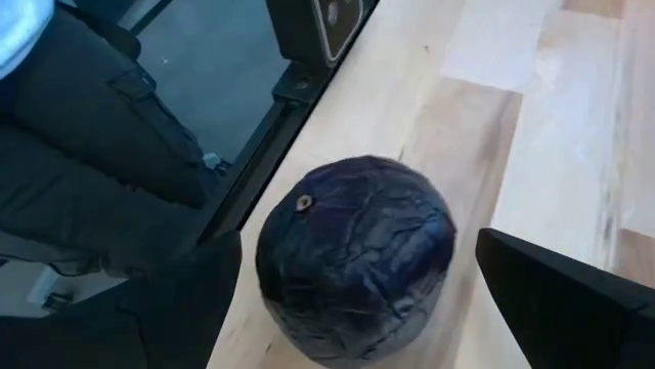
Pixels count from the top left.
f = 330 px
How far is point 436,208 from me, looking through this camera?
92 millimetres
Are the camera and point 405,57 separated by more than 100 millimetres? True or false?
true
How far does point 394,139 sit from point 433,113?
25 millimetres
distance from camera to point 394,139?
158 millimetres
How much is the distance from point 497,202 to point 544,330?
68 millimetres
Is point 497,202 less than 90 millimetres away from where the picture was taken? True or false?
false
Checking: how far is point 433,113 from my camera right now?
163 millimetres
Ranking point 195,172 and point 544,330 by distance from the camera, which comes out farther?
point 195,172
